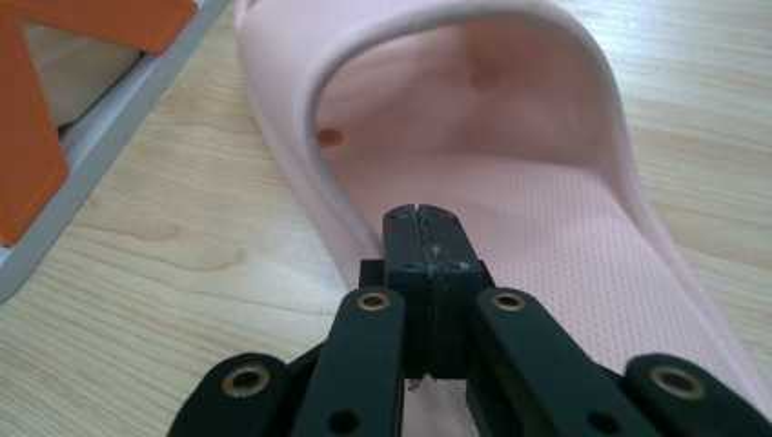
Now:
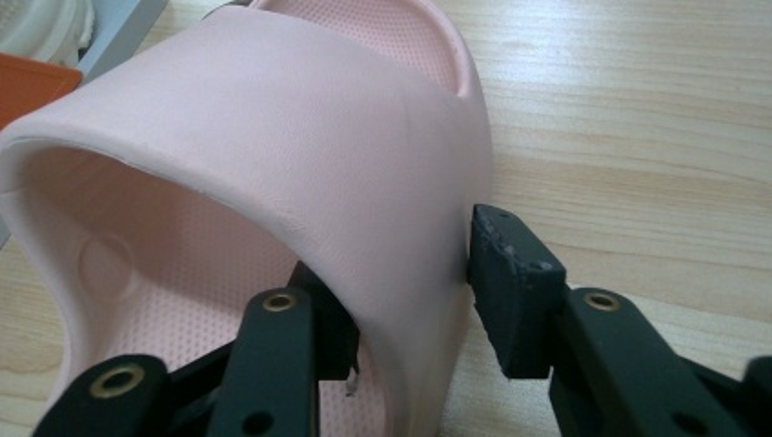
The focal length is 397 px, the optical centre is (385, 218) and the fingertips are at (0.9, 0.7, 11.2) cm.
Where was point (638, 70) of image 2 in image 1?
[702, 45]
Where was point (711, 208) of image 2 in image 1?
[747, 174]
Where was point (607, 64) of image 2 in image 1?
[672, 38]
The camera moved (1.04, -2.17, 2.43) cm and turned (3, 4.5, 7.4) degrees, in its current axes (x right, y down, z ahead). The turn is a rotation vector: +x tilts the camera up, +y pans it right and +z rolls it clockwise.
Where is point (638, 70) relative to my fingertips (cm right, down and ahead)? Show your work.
Match in image 1: (702, 45)
Lens distortion: small
Corrected for the turn = (702, 45) rotated by (-3, -4.5, -7.4) degrees = (626, 43)
Parallax in y = 43 - 70 = -27 px
Pixels from centre = 43 - 218 = -175 px
Depth = (focal length · move down - pixels from centre · move ahead) / parallax = (397 · (-2.17) - (-175) · 2.43) / (-27) = (-861.49 - (-425.25)) / (-27) = -436.24 / (-27) = 16.2 cm
Right of the camera ≈ 10.5 cm
Down from the camera ≈ -6.1 cm
Offset = (right, down, depth) - fingertips = (10.5, -6.1, 16.2) - (0.9, 0.7, 11.2) = (9.6, -6.8, 5.0) cm
If I closed now, would that point be between the fingertips? no
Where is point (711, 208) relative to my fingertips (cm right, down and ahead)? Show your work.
Match in image 1: (747, 174)
Lens distortion: small
Corrected for the turn = (747, 174) rotated by (-3, -4.5, -7.4) degrees = (685, 156)
Parallax in y = 156 - 208 = -52 px
Pixels from centre = 156 - 218 = -62 px
Depth = (focal length · move down - pixels from centre · move ahead) / parallax = (397 · (-2.17) - (-62) · 2.43) / (-52) = (-861.49 - (-150.66)) / (-52) = -710.83 / (-52) = 13.7 cm
Right of the camera ≈ 11.4 cm
Down from the camera ≈ -0.3 cm
Offset = (right, down, depth) - fingertips = (11.4, -0.3, 13.7) - (0.9, 0.7, 11.2) = (10.5, -1.0, 2.5) cm
If I closed now, would that point be between the fingertips? no
